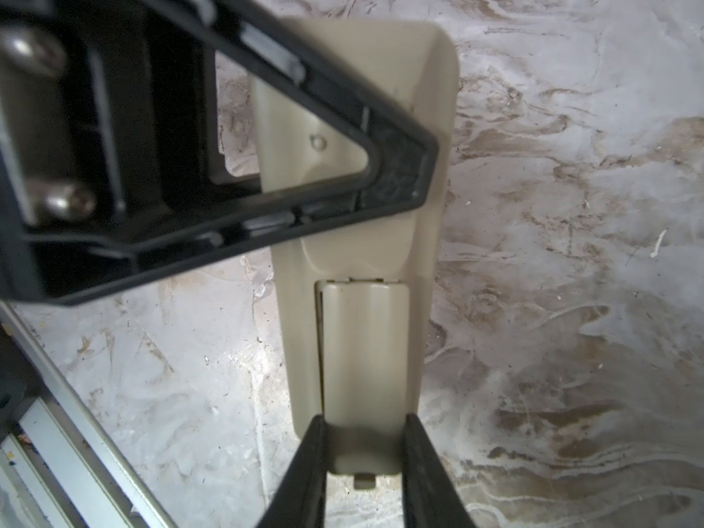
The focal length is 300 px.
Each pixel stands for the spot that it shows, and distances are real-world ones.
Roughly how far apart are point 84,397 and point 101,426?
0.080ft

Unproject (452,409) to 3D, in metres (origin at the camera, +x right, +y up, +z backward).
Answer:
(0.060, -0.080, -0.173)

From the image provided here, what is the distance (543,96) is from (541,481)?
0.222 meters

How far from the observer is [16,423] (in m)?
0.228

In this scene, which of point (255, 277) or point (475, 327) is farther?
point (255, 277)

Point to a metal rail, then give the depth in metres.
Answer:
[69, 409], 0.221 metres

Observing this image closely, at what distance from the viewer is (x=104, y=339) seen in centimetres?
22.6

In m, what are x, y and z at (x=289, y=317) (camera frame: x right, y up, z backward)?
(-0.018, -0.015, -0.089)

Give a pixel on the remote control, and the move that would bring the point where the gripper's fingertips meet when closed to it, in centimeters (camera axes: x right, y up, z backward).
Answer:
(384,68), offset (0.3, 8.8, 3.4)

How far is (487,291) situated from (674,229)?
0.372 ft

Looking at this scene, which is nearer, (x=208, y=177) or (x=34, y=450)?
(x=208, y=177)

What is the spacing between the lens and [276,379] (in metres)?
0.196

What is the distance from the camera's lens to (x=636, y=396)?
6.16 inches

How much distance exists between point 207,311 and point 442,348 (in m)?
0.161

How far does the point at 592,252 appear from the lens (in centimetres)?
17.3

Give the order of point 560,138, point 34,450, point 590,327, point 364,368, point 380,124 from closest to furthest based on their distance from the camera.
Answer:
point 380,124, point 364,368, point 590,327, point 560,138, point 34,450

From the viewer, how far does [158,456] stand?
202 mm

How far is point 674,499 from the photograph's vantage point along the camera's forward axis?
0.479 feet

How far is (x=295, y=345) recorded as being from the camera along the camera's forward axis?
0.298ft
